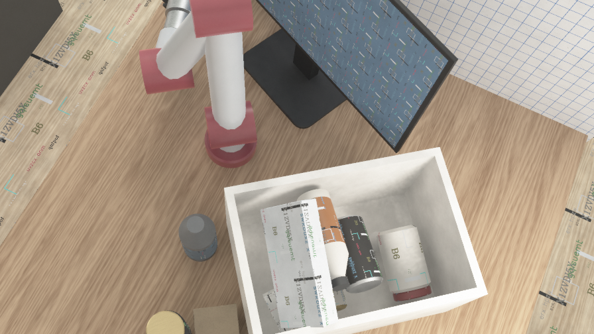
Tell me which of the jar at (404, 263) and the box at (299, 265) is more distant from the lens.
The jar, I'd say.
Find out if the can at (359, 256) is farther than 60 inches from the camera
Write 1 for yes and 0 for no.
0
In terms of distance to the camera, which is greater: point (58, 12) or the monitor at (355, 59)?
Point (58, 12) is farther.
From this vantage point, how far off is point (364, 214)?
I'd say 49.8 inches.
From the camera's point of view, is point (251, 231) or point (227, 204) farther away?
Point (251, 231), it's more distant.
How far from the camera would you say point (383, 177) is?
45.0 inches.
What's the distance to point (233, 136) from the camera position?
Roughly 46.1 inches.
